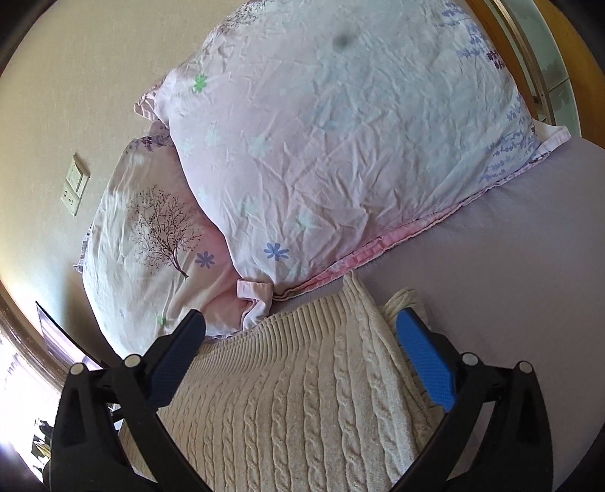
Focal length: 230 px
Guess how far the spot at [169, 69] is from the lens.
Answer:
26.5 centimeters
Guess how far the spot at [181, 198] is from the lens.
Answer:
28.9 centimeters
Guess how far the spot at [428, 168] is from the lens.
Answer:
17.2 centimeters
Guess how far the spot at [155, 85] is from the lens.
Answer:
27.5 centimeters
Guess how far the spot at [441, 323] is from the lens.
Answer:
14.3 centimeters
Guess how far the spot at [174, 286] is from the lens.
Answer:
29.8 centimeters
